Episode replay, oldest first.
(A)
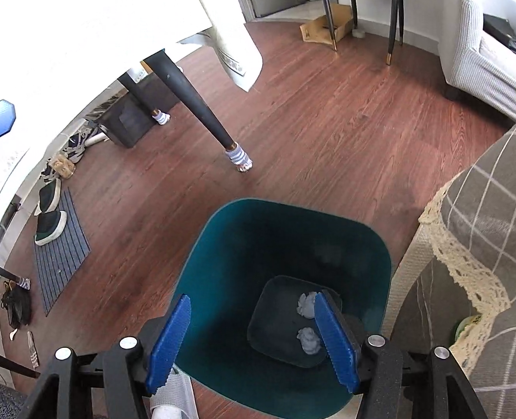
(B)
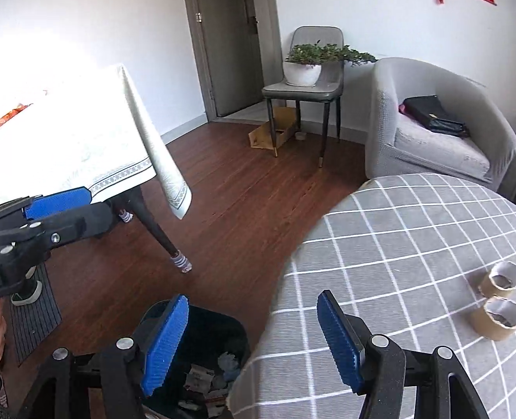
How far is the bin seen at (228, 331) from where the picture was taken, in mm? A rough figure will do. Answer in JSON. {"estimate_mm": 452}
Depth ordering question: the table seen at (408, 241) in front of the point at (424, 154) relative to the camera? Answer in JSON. {"estimate": true}
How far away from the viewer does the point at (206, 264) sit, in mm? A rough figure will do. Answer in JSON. {"estimate_mm": 866}
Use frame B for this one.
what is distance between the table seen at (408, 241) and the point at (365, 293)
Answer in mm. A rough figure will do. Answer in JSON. {"estimate_mm": 78}
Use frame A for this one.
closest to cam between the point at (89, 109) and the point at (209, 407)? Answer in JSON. {"estimate": "point at (209, 407)"}
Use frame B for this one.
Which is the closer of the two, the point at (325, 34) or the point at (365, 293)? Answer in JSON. {"estimate": "point at (365, 293)"}
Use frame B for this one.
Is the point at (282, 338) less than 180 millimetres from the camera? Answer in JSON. {"estimate": true}
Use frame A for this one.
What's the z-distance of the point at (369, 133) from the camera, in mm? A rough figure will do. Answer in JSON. {"estimate_mm": 675}
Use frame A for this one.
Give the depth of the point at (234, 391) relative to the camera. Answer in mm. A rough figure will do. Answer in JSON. {"estimate_mm": 203}
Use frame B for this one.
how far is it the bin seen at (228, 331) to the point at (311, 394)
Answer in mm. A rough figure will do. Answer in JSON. {"estimate_mm": 383}
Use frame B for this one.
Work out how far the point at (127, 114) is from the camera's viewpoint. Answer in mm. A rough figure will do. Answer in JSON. {"estimate_mm": 431}
